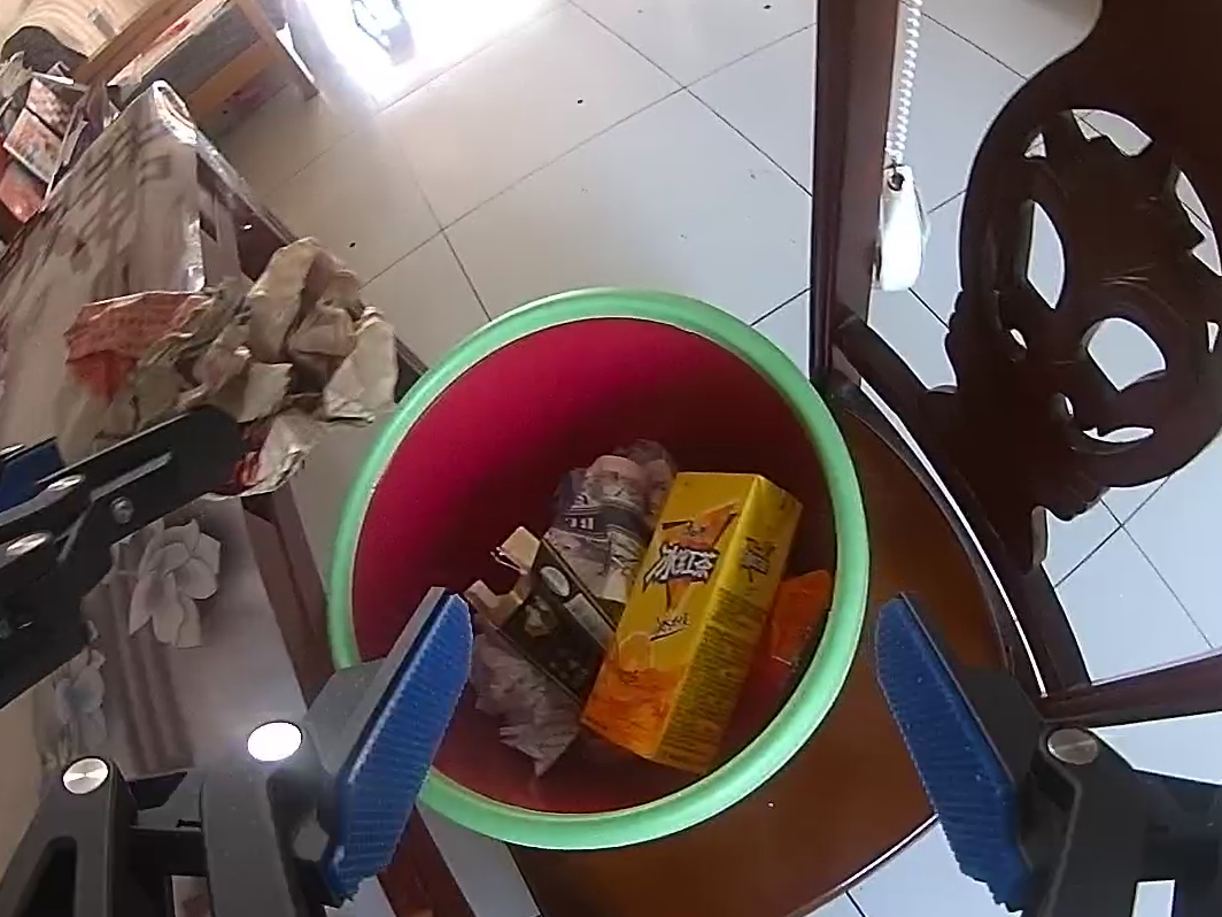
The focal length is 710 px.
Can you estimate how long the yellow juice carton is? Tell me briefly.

Estimated 13.2 centimeters.

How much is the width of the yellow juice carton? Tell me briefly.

Around 6.5 centimeters, I'd say.

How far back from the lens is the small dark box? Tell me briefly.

That's 34.4 centimeters.

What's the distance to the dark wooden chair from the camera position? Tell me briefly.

I'd say 24.9 centimeters.

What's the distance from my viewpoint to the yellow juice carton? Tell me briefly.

Approximately 29.0 centimeters.

